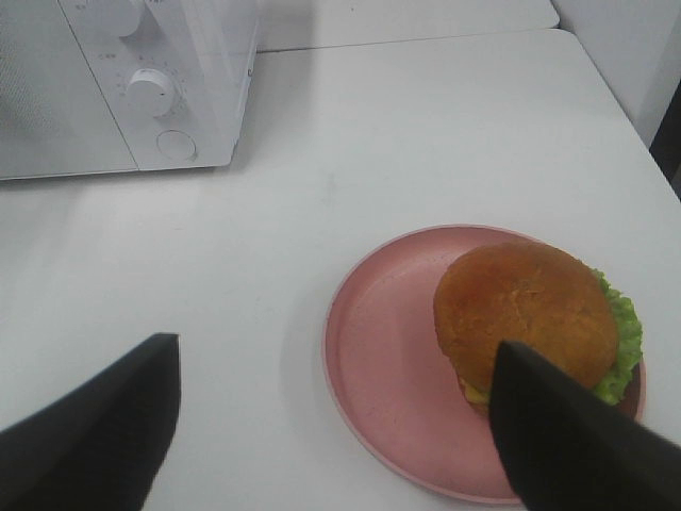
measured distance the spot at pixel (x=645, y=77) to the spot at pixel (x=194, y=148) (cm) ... 43.3
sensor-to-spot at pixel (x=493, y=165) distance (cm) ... 49.5
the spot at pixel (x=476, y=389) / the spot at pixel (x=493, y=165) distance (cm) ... 25.5
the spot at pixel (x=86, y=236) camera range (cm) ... 49.8
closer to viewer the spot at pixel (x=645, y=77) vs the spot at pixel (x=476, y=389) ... spot at pixel (x=476, y=389)
